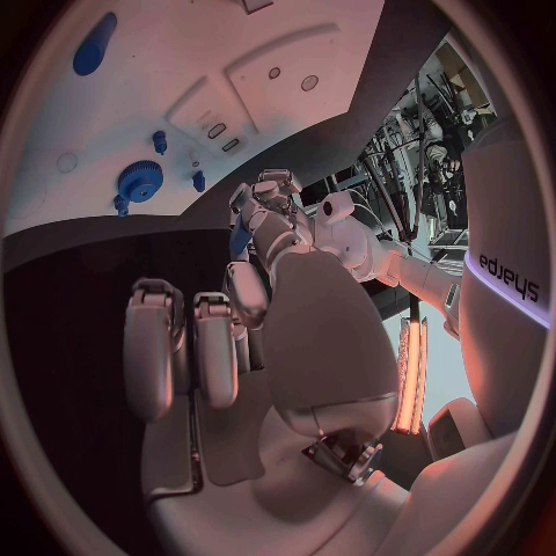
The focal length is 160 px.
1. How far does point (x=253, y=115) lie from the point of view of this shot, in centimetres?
around 15 cm
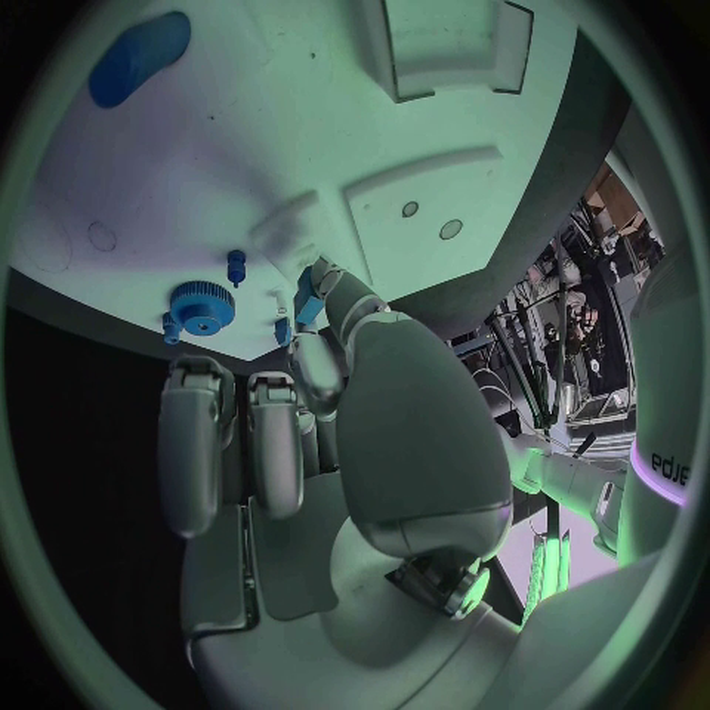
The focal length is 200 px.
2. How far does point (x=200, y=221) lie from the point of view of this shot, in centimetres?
around 9 cm
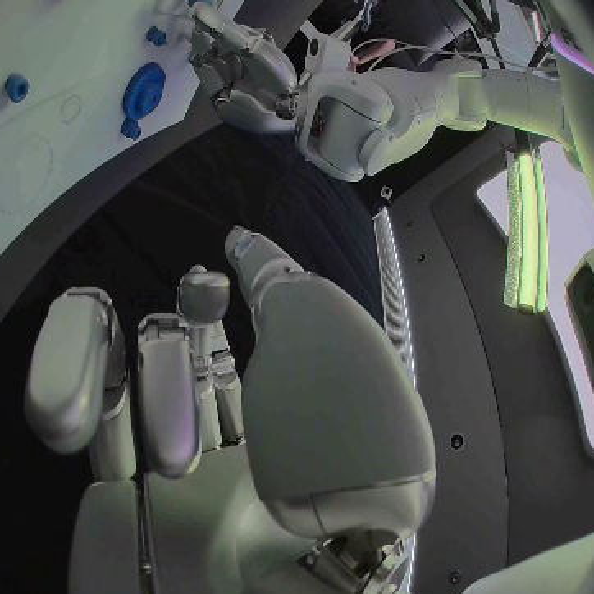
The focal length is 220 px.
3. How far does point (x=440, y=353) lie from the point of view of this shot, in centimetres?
around 138 cm
